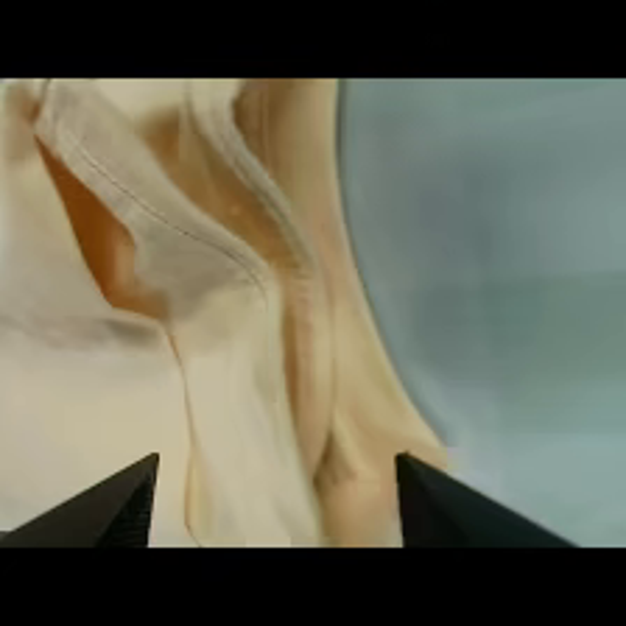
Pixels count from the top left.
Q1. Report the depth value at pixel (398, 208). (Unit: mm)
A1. About 180 mm.

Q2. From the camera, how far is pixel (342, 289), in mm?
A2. About 194 mm.

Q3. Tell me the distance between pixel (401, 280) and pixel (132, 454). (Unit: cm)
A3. About 13.2 cm.

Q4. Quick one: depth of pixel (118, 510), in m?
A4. About 0.156 m.

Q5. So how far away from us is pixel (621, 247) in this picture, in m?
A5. About 0.156 m.

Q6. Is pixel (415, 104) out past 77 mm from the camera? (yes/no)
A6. Yes.

